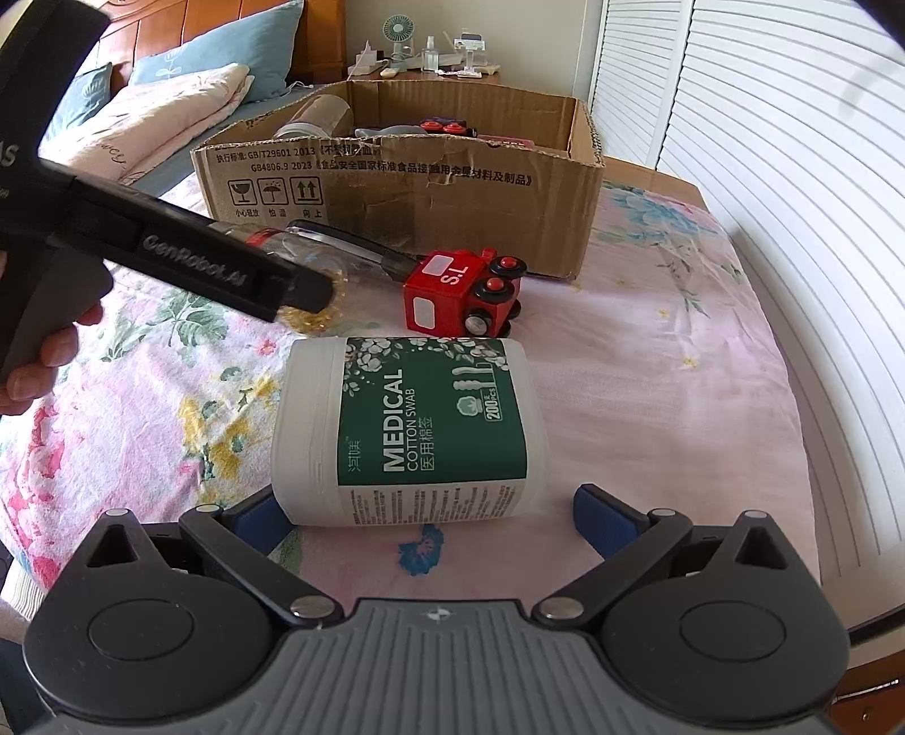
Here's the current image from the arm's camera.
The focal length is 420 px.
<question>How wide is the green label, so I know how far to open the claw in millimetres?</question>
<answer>54 millimetres</answer>
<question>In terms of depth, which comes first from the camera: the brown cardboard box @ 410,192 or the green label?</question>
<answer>The green label</answer>
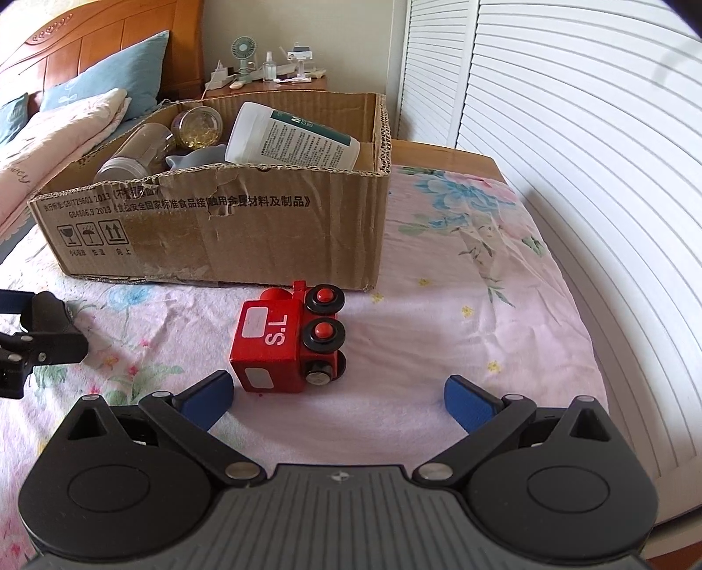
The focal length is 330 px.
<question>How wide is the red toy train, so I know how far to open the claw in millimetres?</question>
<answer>49 millimetres</answer>
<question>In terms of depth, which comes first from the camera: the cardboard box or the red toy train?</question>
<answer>The red toy train</answer>
